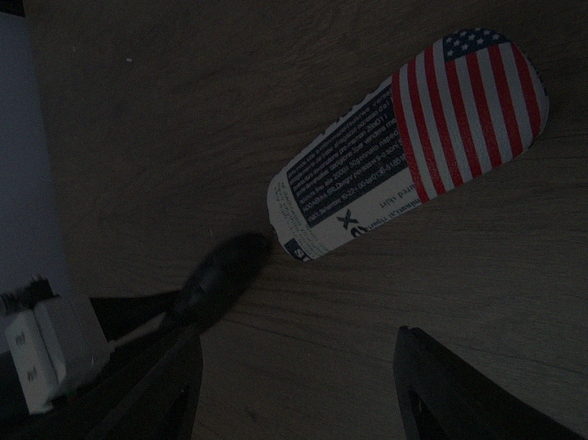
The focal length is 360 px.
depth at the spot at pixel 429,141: 15.2 centimetres
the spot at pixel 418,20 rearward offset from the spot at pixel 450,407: 11.8 centimetres
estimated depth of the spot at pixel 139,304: 26.7 centimetres
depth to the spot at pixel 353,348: 24.3 centimetres
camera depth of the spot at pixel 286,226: 21.9 centimetres
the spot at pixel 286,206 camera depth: 21.5 centimetres
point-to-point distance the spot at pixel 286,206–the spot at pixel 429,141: 9.2 centimetres
